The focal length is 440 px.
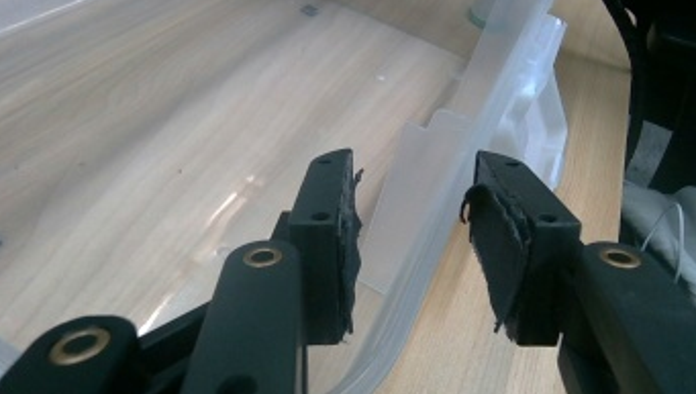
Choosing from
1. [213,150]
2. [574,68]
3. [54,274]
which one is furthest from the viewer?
[574,68]

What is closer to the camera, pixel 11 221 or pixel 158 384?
pixel 158 384

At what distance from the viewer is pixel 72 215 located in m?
0.195

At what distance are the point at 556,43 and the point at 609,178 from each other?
0.153 m

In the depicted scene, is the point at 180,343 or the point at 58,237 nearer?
the point at 180,343

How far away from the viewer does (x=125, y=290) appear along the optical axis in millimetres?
178

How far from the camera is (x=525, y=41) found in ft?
0.499

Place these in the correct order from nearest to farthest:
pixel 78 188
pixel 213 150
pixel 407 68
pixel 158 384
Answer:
pixel 158 384 < pixel 78 188 < pixel 213 150 < pixel 407 68

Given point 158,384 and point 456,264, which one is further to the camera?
point 456,264

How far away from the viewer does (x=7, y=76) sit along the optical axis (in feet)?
0.799

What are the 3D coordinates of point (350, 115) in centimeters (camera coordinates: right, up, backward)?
(0.2, 4.9, -26.6)

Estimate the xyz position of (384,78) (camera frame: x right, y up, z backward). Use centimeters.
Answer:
(2.5, 7.9, -29.5)

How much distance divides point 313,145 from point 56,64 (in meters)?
0.150

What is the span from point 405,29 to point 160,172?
220 mm

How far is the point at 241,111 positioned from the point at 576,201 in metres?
0.200

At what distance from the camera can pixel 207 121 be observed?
0.244 meters

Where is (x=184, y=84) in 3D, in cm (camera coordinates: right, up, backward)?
(-9.3, 6.5, -26.0)

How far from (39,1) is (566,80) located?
37.0 centimetres

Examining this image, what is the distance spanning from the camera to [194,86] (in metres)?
0.260

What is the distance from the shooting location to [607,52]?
1.249 feet

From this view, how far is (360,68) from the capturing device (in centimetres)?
29.9

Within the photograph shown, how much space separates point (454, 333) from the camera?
0.614ft

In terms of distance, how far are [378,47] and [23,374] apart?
0.984ft
